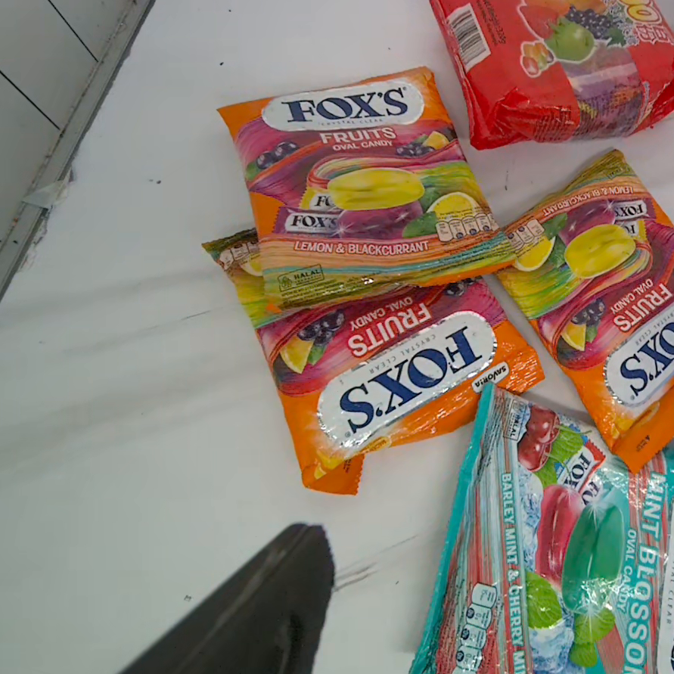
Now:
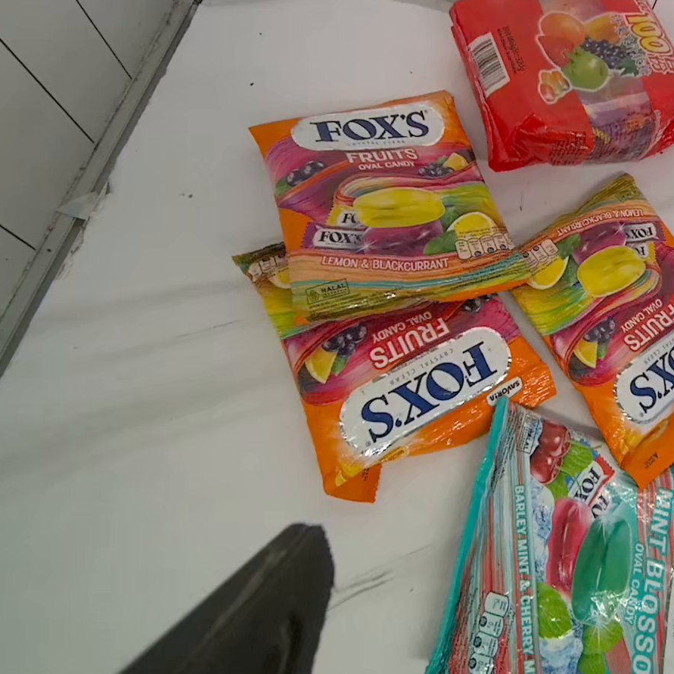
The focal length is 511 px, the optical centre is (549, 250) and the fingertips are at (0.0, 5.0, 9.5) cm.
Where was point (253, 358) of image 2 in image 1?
[227, 349]
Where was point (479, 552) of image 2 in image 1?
[466, 543]
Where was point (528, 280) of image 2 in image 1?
[513, 262]
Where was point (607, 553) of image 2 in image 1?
[598, 540]
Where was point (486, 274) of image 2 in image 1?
[469, 257]
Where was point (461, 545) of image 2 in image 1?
[447, 536]
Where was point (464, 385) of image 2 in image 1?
[448, 372]
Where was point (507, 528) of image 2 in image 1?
[495, 517]
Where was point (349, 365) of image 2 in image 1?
[327, 354]
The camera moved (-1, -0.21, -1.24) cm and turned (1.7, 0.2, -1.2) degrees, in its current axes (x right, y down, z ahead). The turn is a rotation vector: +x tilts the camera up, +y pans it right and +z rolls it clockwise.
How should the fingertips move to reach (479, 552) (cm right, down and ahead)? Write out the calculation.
Same point in image 1: (466, 543)
Lens distortion: small
Corrected for the turn = (466, 543) rotated by (-1.7, -0.2, 1.2) degrees = (456, 562)
Shift in x = 456 - 479 = -23 px
Pixels from centre = 456 - 549 = -93 px
Depth = (focal length * move right - pixels from centre * move ahead) / shift = (511 * (-1) - (-93) * (-1.24)) / (-23) = (-511 - 115.32) / (-23) = -626.32 / (-23) = 27.2 cm
Right of the camera ≈ -3.8 cm
Down from the camera ≈ 15.1 cm
Offset = (right, down, depth) - fingertips = (-3.8, 15.1, 27.2) - (0.0, 5.0, 9.5) = (-3.8, 10.1, 17.7) cm
Would closing now pinch that exact spot? no
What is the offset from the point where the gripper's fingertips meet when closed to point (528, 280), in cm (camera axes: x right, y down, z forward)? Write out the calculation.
Same point in image 1: (513, 262)
Lens distortion: small
Corrected for the turn = (513, 262) rotated by (-1.7, -0.2, 1.2) degrees = (511, 276)
Shift in x = 511 - 528 = -17 px
Pixels from centre = 511 - 549 = -38 px
Depth = (focal length * move right - pixels from centre * move ahead) / shift = (511 * (-1) - (-38) * (-1.24)) / (-17) = (-511 - 47.12) / (-17) = -558.12 / (-17) = 32.8 cm
Right of the camera = (x - centre x) * depth / focal length = (528 - 549) * 32.8 / 511 = -1.3 cm
Down from the camera = (y - centre y) * depth / focal length = (280 - 250) * 32.8 / 511 = 1.9 cm
Offset = (right, down, depth) - fingertips = (-1.3, 1.9, 32.8) - (0.0, 5.0, 9.5) = (-1.3, -3.1, 23.3) cm
Would closing now pinch that exact spot? no
